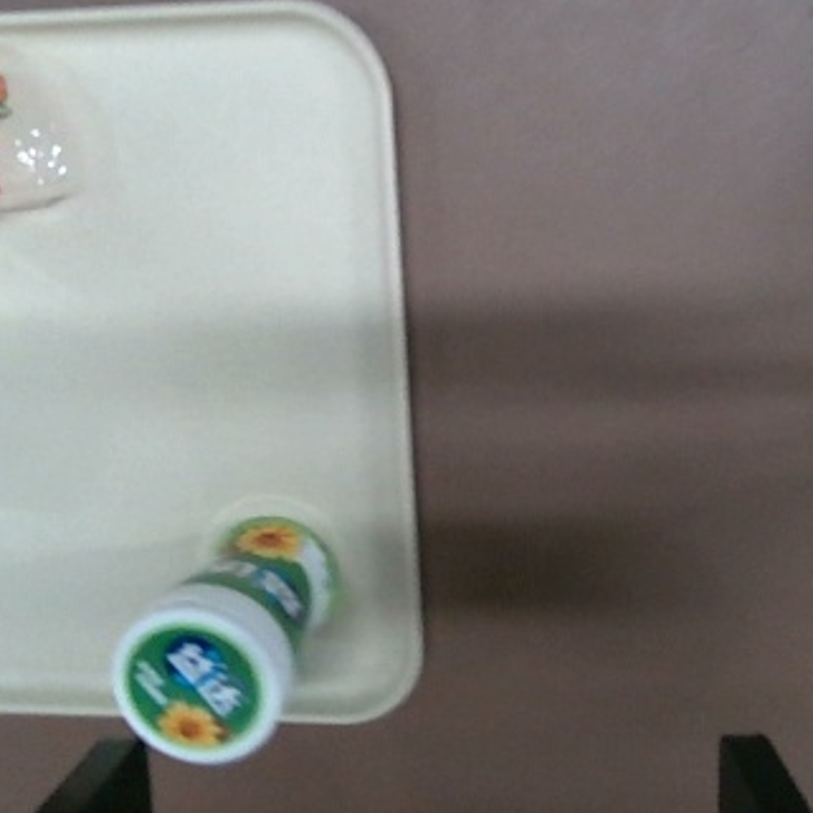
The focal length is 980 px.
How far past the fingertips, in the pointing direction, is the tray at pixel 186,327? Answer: Roughly 0.21 m.
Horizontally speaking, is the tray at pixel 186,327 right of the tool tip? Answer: no
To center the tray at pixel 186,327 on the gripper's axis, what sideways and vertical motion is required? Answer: Left by 0.11 m and up by 0.06 m.
